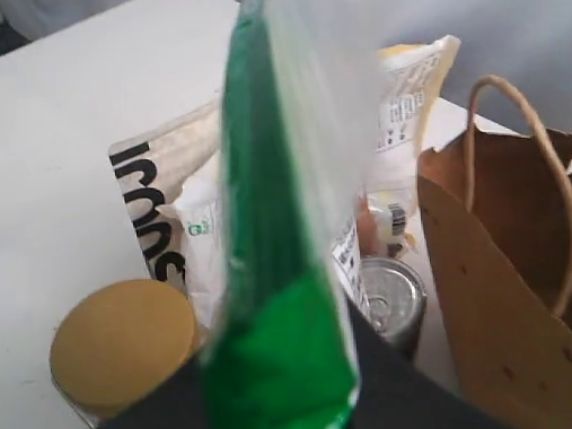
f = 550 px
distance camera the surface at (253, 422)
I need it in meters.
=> Estimated at 0.064 meters.
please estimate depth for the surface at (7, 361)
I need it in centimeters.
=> Somewhere near 54.3 centimeters.
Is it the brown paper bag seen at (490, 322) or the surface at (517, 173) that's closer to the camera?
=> The brown paper bag seen at (490, 322).
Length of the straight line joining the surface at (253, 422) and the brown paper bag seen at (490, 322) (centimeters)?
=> Approximately 27.9 centimeters.
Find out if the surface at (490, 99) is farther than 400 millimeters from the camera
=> yes
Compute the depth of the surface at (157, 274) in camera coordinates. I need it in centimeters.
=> 46.8 centimeters or so.
